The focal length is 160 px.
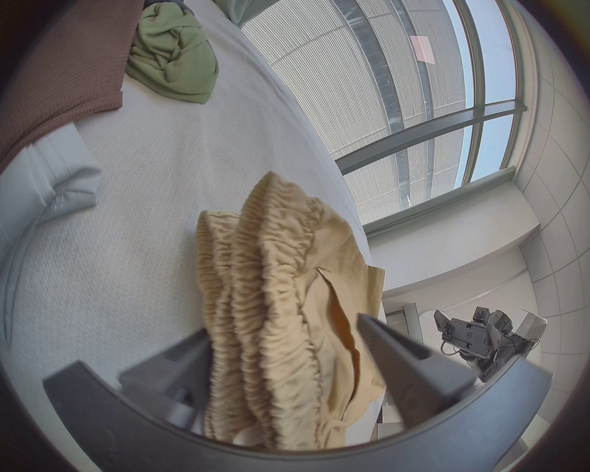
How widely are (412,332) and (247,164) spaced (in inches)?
100.63

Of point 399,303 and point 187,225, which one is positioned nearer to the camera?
point 187,225

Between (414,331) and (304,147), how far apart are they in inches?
97.71

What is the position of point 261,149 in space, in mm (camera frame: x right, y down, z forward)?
(-39, -101, 170)

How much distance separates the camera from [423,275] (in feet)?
5.008

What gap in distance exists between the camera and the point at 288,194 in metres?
0.066

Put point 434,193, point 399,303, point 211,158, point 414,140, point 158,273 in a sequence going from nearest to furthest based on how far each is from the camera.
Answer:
point 158,273
point 211,158
point 414,140
point 434,193
point 399,303

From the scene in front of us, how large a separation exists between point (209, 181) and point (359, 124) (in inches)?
53.66

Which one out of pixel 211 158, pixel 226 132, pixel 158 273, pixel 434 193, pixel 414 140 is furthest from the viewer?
pixel 434 193

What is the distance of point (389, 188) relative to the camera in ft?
5.402

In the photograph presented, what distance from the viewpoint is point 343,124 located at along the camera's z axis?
102.6 centimetres

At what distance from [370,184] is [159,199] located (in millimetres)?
1853

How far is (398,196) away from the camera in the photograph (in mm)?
1746

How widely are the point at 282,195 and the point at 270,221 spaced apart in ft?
0.043

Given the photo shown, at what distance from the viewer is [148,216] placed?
5.8 centimetres

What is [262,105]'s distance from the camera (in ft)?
0.721

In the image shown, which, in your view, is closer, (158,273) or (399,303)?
(158,273)

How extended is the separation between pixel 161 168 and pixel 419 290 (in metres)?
2.869

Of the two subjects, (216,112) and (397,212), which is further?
(397,212)

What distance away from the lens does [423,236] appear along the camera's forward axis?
1.645 meters

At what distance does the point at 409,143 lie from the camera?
41.04 inches

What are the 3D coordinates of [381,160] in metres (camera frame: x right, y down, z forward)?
(0.834, -0.732, 1.335)

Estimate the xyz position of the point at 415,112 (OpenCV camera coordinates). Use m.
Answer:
(1.033, -1.058, 0.936)
